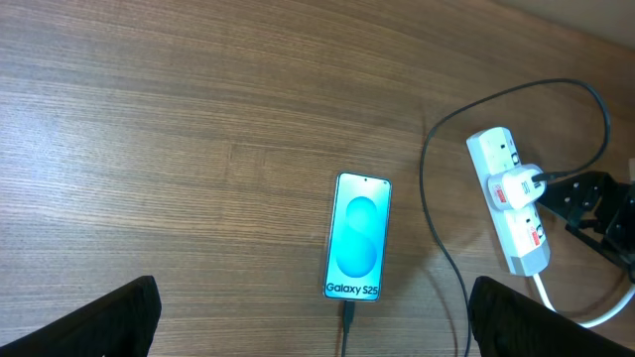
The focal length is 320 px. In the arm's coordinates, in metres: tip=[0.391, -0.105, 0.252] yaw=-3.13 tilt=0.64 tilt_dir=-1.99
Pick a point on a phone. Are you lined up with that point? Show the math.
Phone: pixel (355, 252)
Where the gripper would land if lowered straight down: (244, 237)
Offset right in the image ≈ 0.127 m
Offset up in the image ≈ -0.018 m
Image right, in the arm's axes = (cos(yaw), sin(yaw)) = (cos(-3.13), sin(-3.13)) = (-1.000, -0.012)
Image up, in the arm's axes = (-sin(yaw), cos(yaw)) = (0.012, -1.000)
Move = offset right · image right + offset up · image up = 0.127 · (-1.000, -0.012) + (-0.018) · (0.012, -1.000) = (-0.127, 0.016) m
Goal = tip + move = (0.391, -0.105) + (-0.127, 0.016) = (0.264, -0.089) m
Length of the move = √((-0.127)² + 0.016²) = 0.128 m
Lined up (within 0.02 m)? 0.128 ≥ 0.02, so no
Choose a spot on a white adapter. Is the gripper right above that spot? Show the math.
White adapter: pixel (506, 175)
Where the gripper would land if lowered straight down: (244, 237)
Offset right in the image ≈ 0.319 m
Offset up in the image ≈ 0.076 m
Image right, in the arm's axes = (cos(yaw), sin(yaw)) = (cos(-3.13), sin(-3.13)) = (-1.000, -0.012)
Image up, in the arm's axes = (-sin(yaw), cos(yaw)) = (0.012, -1.000)
Move = offset right · image right + offset up · image up = 0.319 · (-1.000, -0.012) + 0.076 · (0.012, -1.000) = (-0.318, -0.080) m
Goal = tip + move = (0.391, -0.105) + (-0.318, -0.080) = (0.073, -0.185) m
Length of the move = √((-0.318)² + (-0.080)²) = 0.328 m
Lined up (within 0.02 m)? 0.328 ≥ 0.02, so no
